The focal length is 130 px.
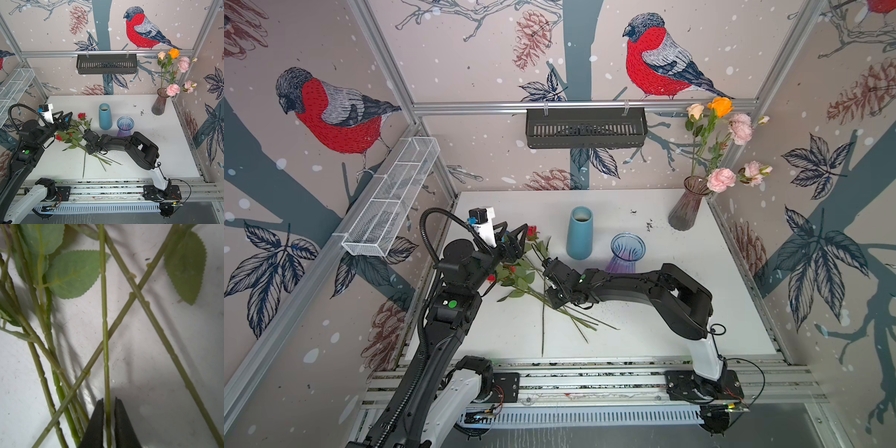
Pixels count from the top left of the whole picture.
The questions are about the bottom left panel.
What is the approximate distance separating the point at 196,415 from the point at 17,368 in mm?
151

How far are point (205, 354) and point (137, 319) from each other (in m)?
0.054

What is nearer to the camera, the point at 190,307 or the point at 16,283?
the point at 190,307

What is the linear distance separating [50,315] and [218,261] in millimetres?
138

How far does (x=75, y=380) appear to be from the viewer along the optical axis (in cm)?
10.6

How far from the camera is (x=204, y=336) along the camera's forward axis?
0.094 m

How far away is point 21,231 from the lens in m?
0.090

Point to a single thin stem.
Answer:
[105, 340]

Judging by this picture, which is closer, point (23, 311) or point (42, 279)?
point (42, 279)

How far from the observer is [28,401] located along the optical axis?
0.366 ft

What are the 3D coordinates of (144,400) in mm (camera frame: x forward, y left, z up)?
(98, -24, -46)

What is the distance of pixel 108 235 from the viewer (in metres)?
0.104

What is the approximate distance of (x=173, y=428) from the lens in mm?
94

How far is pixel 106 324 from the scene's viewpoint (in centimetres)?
9.4

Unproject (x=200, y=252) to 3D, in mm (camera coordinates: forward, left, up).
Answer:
(92, -64, 57)

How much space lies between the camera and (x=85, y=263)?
10.2 centimetres

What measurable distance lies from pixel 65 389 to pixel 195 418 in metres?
0.097
